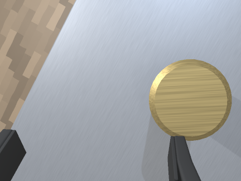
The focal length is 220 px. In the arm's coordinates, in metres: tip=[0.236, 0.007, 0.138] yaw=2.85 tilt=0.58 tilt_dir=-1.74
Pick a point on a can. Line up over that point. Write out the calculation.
Can: pixel (190, 99)
Where the gripper would land: (132, 106)
Gap right in the picture ~ 0.055 m
Gap up in the picture ~ 0.026 m
Picture right, in the arm's axes = (cos(yaw), sin(yaw)) = (cos(2.85), sin(2.85)) = (-0.958, 0.287)
Picture up, in the arm's axes = (-sin(yaw), cos(yaw)) = (-0.287, -0.958)
Move = gap right * picture right + gap up * picture up = 0.055 * (-0.958, 0.287) + 0.026 * (-0.287, -0.958) = (-0.060, -0.009) m
Goal = tip + move = (0.236, 0.007) + (-0.060, -0.009) = (0.176, -0.002) m
Length of the move = sqrt((-0.060)**2 + (-0.009)**2) = 0.061 m
Already lined up (within 0.02 m)? 0.061 >= 0.02, so no
